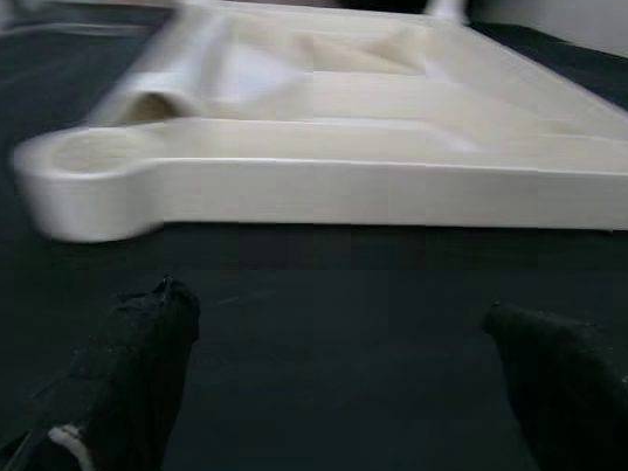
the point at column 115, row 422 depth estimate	6.4 centimeters
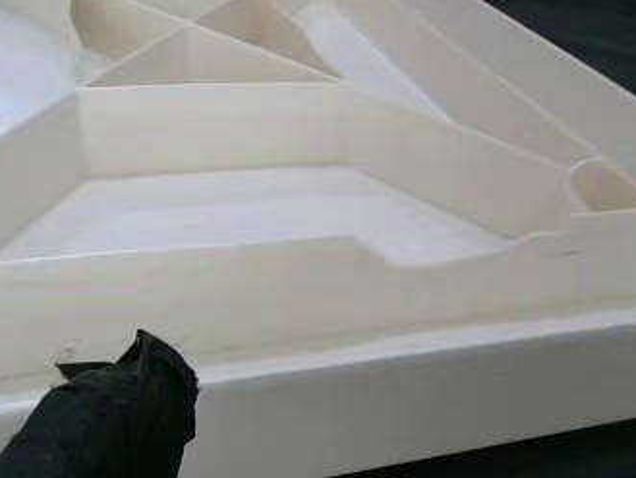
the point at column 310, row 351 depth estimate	18.9 centimeters
